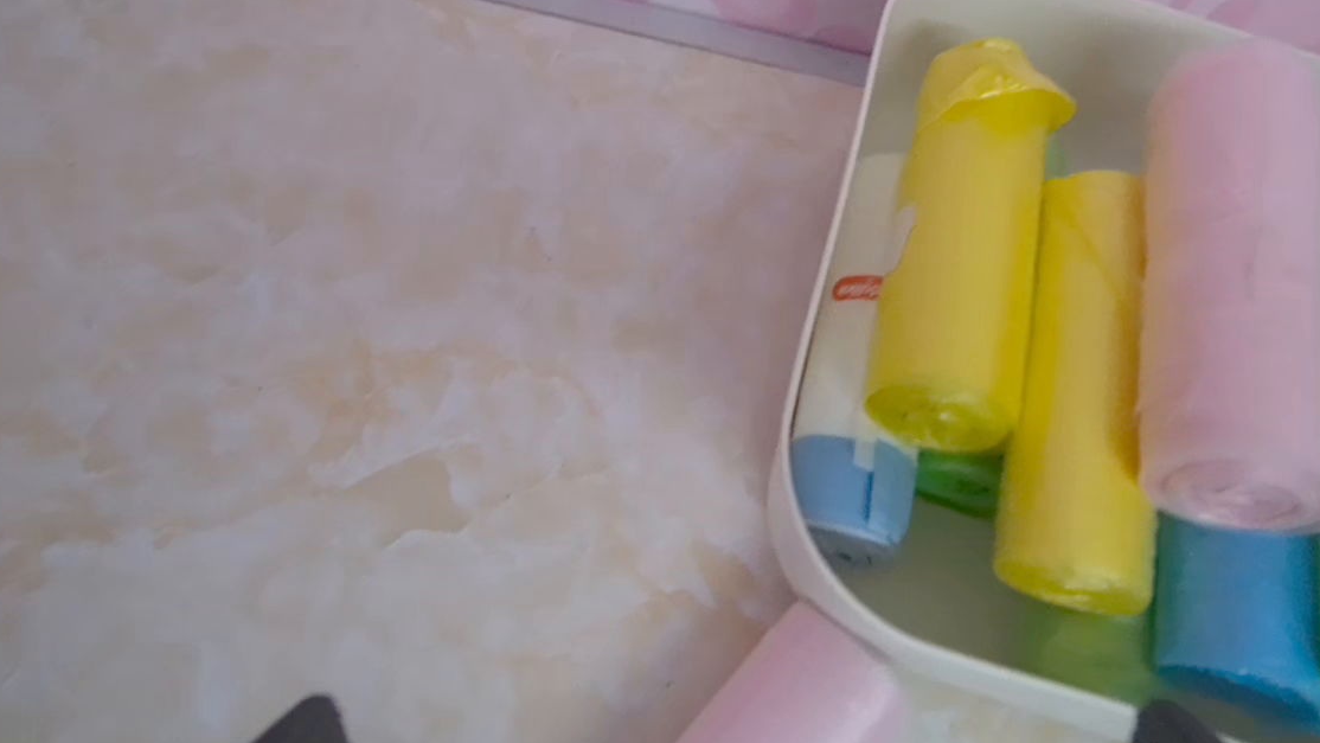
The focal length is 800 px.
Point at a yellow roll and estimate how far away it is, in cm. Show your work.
Position in the image: (954, 294)
Edges: (932, 449), (1006, 41)
Size in pixels = sqrt((1006 - 932)^2 + (449 - 41)^2) = 415 px
Actual size ≈ 13.6 cm
Distance from the camera = focal length * actual size / size in pixels = 800 * 13.6 / 415 = 26.2 cm
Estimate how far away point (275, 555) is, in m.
0.27
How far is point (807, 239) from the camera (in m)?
0.34
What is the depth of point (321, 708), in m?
0.09
